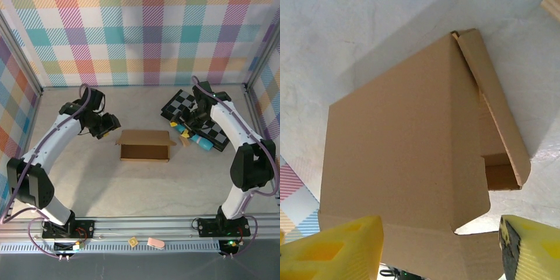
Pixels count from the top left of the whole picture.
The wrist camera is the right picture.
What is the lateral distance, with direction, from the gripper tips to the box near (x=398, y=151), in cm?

left 3.3

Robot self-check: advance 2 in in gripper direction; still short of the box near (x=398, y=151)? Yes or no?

Yes.

